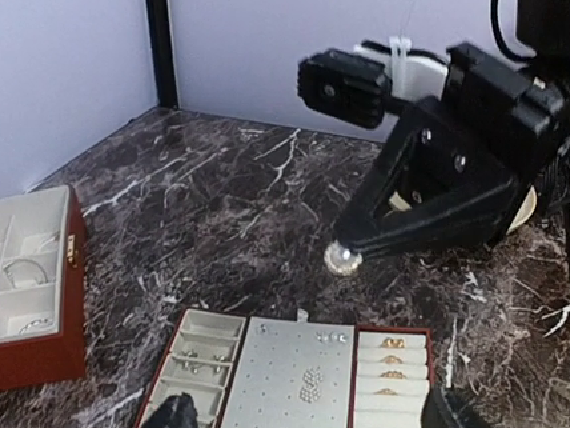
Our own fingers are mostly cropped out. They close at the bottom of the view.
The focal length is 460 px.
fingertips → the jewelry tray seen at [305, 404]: 23.6 cm.
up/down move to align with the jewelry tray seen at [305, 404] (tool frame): Down 18.6 cm.
